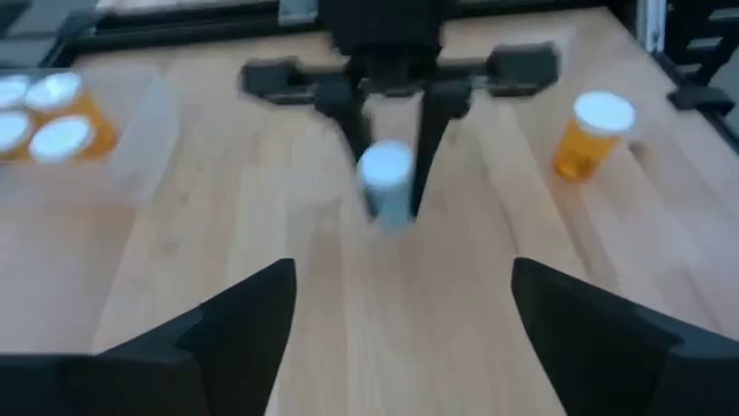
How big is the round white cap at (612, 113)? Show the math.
True size: about 4.4 cm
Opposite edges: (575, 113), (634, 113)
Size in pixels = 634 - 575 = 59 px
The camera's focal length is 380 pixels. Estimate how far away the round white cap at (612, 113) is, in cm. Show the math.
Depth = focal length * true size / size in pixels = 380 * 4.4 / 59 = 28.3 cm
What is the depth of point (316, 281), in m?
0.293
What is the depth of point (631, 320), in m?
0.067
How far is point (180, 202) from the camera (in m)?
0.344
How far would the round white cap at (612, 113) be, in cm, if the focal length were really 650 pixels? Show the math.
Depth = focal length * true size / size in pixels = 650 * 4.4 / 59 = 48.5 cm
